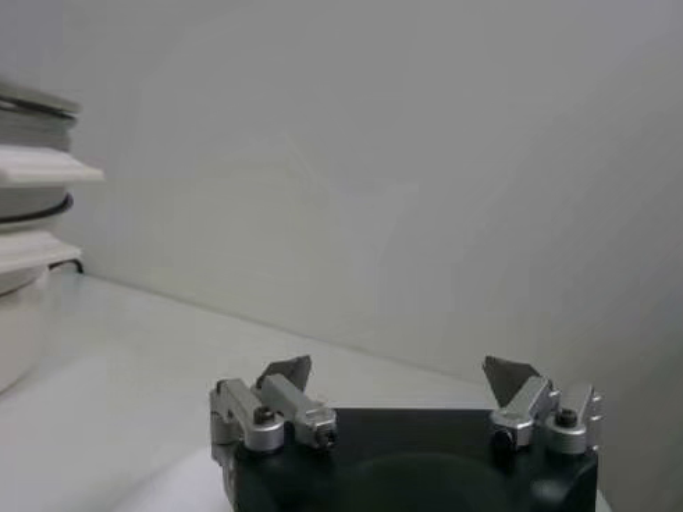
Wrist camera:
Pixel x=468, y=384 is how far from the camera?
It's 22.8 in away.
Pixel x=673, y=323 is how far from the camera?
It's 20.5 in away.
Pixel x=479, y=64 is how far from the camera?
It's 20.3 in away.
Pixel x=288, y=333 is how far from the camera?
It's 24.4 in away.
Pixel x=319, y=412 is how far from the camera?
It's 5.9 in away.
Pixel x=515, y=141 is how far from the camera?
It's 20.6 in away.
